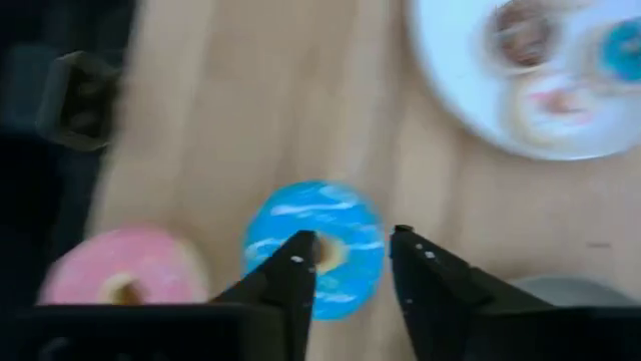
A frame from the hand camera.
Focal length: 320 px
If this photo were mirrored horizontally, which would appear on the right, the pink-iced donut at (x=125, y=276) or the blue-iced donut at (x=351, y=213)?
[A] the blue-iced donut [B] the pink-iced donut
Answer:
[B] the pink-iced donut
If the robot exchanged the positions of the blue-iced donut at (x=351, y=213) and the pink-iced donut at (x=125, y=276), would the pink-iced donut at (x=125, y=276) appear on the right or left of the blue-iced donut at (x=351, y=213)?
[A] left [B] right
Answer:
[B] right
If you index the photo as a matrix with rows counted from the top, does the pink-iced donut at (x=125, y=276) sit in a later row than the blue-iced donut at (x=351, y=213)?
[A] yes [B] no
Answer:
[A] yes
